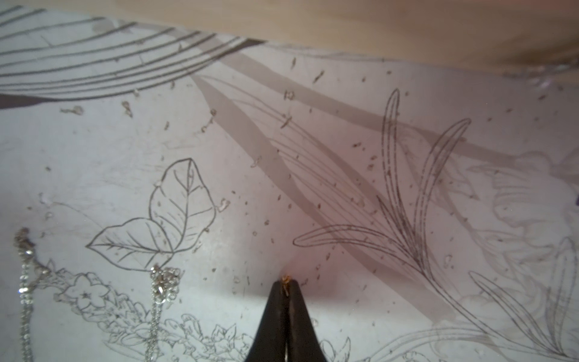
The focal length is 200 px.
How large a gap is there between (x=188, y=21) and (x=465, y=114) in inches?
4.40

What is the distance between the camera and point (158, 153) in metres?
0.086

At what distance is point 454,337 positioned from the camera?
102mm

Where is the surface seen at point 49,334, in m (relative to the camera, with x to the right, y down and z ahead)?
(-0.124, 0.078, 0.107)

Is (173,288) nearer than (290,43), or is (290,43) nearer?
(290,43)

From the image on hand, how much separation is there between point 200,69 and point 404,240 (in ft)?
0.360

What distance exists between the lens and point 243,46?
0.252ft

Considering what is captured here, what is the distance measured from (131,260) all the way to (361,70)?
0.128 metres

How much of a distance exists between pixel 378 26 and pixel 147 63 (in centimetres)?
8.7

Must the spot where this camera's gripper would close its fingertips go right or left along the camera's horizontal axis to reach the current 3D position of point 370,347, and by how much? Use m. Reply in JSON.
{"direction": "right", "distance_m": 0.044}

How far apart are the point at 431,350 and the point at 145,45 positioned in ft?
0.606

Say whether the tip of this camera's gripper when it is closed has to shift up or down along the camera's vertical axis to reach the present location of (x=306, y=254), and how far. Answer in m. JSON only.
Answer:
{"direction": "up", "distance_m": 0.017}

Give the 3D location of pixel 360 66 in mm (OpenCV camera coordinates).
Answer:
(29, -40, 78)

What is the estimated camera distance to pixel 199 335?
0.346ft

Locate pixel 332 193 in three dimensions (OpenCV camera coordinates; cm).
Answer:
(2.1, 0.7, 8.8)

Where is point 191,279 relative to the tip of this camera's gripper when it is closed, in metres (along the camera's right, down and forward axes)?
(-0.046, -0.004, 0.003)

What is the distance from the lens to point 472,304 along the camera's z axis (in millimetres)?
98

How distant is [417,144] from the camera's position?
3.27 inches

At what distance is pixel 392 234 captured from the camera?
0.300ft

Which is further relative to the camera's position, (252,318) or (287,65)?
(252,318)

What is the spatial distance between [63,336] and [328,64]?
0.181 metres

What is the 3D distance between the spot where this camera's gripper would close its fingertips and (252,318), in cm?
2.4

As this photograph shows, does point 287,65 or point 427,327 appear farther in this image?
point 427,327

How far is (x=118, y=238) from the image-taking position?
95mm

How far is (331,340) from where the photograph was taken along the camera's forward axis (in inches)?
4.10
